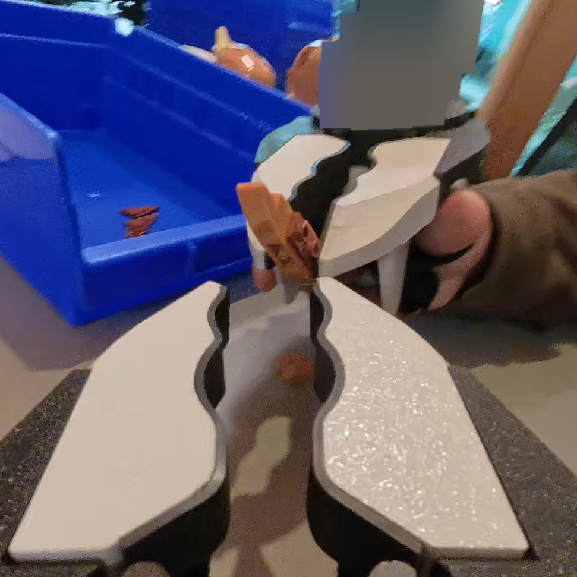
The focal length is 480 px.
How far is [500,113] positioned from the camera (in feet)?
5.392

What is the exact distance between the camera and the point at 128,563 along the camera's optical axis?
0.197 feet

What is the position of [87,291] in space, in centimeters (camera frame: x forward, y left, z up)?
(21.6, 9.3, -0.3)

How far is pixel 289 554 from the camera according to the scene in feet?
0.576

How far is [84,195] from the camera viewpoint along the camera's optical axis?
0.366m

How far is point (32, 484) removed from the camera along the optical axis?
6.8 centimetres

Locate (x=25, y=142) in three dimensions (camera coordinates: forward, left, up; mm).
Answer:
(202, 111, 60)

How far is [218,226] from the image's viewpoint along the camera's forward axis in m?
0.273

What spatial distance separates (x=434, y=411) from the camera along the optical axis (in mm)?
83

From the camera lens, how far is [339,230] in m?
0.145

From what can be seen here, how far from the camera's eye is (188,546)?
68 mm

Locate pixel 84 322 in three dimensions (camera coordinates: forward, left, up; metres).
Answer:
(0.247, 0.109, -0.020)
